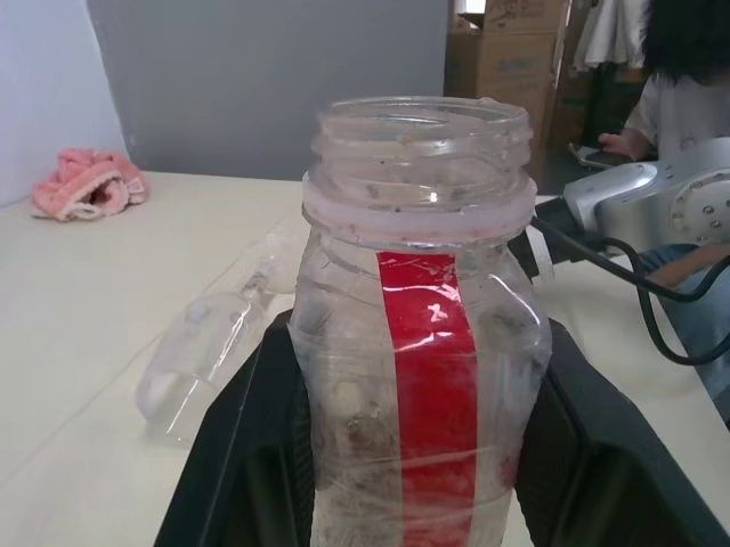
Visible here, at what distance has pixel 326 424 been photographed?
2.67 inches

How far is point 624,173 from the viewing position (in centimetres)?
30.7

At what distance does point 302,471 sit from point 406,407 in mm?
18

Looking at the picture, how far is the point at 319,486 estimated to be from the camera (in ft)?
0.241

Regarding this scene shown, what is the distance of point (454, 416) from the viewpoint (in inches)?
2.51

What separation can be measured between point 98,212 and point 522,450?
61.2 centimetres

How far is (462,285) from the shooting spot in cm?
6.6

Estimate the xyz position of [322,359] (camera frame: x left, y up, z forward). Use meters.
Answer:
(0.006, -0.012, 0.066)

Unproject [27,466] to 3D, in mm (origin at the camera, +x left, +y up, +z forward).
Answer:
(190, -108, 251)

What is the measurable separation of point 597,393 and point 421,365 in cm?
2.6

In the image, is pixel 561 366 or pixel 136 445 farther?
pixel 136 445

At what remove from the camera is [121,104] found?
76.2cm

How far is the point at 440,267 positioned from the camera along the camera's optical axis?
0.066m

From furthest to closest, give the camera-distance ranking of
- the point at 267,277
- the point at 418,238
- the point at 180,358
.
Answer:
the point at 267,277
the point at 180,358
the point at 418,238

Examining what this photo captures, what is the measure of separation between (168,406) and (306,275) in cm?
21.7

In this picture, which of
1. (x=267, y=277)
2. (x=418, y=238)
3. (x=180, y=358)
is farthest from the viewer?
(x=267, y=277)

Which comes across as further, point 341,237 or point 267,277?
point 267,277

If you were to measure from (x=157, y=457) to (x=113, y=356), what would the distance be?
0.359 feet

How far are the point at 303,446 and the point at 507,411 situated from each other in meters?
0.030

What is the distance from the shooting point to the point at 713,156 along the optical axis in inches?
10.46

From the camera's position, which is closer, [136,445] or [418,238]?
[418,238]

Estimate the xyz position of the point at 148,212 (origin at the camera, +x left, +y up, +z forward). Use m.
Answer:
(0.281, 0.083, 0.584)

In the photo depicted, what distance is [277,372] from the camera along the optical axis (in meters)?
0.070
